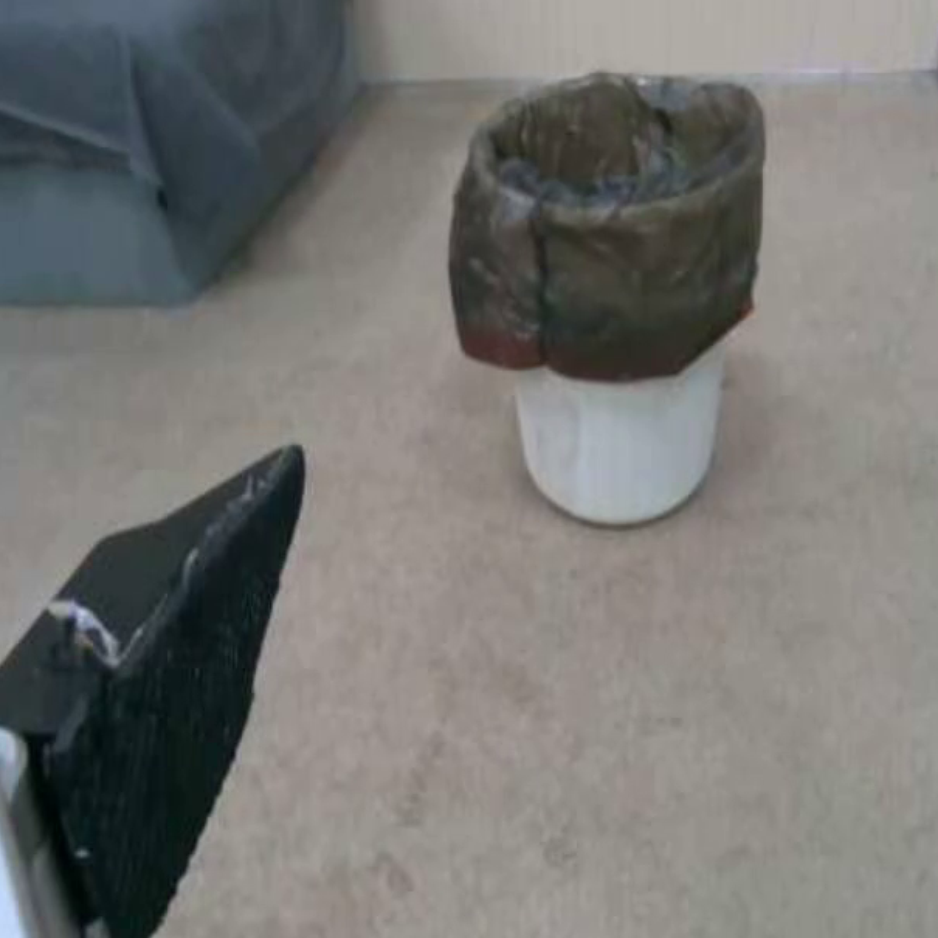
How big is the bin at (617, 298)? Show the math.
Actual size ≈ 25.3 cm
Edges: (451, 289), (752, 307)
Size in pixels = √((752 - 451)² + (307 - 289)²) = 302 px
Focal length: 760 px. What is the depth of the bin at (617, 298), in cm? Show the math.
Distance from the camera = focal length · actual size / size in pixels = 760 · 25.3 / 302 = 63.7 cm
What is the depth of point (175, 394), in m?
0.908
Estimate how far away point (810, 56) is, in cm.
150.3
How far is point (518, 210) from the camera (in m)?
0.571
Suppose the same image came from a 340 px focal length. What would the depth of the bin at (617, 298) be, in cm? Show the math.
Distance from the camera = focal length · actual size / size in pixels = 340 · 25.3 / 302 = 28.5 cm
